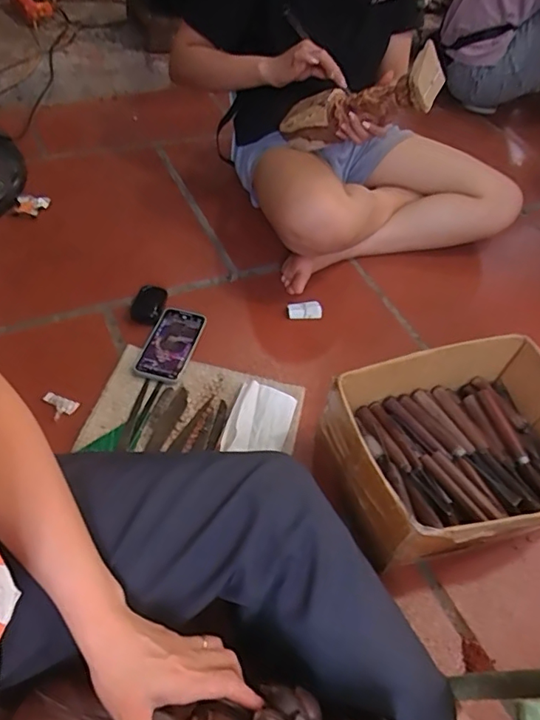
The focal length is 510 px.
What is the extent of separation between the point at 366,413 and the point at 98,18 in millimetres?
1435

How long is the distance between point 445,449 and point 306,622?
34.9cm

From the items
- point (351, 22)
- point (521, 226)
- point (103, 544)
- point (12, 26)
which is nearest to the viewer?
point (103, 544)

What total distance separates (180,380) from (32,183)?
59.7cm

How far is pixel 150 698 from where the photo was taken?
0.39 m

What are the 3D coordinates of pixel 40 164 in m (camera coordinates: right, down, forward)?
(-0.501, -0.427, 1.095)

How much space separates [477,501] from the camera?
0.68 meters

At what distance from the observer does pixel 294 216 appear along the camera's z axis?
83.4 cm

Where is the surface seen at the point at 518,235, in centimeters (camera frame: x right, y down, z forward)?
(54.5, -27.5, 113.6)

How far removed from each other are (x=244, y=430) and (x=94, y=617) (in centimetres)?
38.1

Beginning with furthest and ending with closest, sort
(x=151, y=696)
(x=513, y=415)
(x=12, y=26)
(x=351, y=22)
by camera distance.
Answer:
(x=12, y=26) > (x=351, y=22) > (x=513, y=415) > (x=151, y=696)

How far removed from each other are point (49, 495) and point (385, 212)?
830 millimetres

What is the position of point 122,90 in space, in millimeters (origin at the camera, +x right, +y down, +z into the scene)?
(-394, -723, 1349)

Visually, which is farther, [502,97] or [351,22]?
[502,97]

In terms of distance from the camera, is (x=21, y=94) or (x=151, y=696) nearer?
(x=151, y=696)

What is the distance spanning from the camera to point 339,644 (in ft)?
1.53

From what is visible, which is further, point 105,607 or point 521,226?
point 521,226

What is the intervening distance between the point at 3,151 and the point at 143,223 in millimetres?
357

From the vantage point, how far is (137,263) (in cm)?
97.6

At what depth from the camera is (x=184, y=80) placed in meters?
1.02

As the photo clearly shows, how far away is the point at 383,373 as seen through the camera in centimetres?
71.6

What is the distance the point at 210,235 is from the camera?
3.439 feet

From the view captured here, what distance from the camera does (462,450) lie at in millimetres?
721
